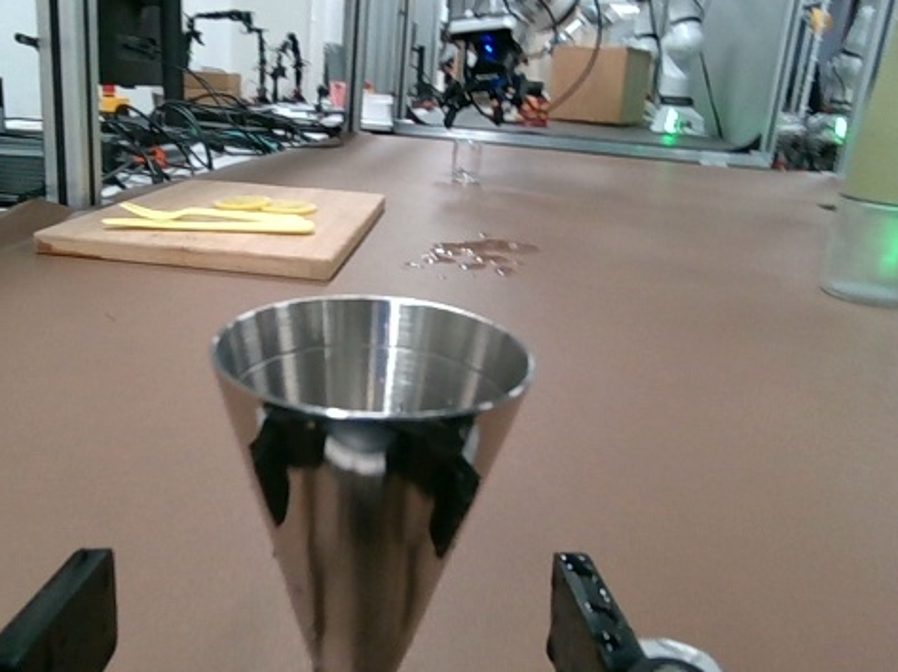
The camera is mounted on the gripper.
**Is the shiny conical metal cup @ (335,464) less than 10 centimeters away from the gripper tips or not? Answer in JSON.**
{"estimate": true}

